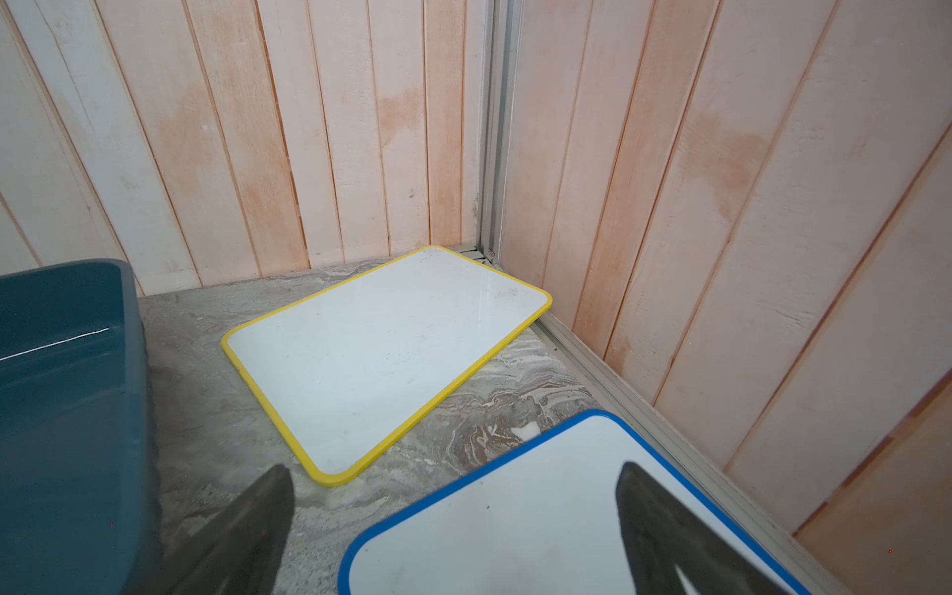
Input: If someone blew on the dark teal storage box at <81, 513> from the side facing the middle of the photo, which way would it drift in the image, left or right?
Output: left
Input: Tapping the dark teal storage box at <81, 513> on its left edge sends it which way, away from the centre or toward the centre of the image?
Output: toward the centre
